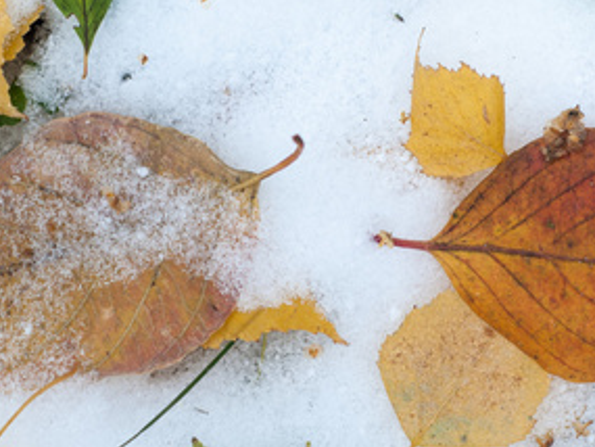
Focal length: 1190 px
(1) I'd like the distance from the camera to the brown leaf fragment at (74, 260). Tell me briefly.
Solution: It's 274 mm away.
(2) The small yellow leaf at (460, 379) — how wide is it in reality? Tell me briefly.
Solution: About 39 mm across.
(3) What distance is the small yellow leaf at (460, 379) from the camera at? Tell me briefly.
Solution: Roughly 279 mm.
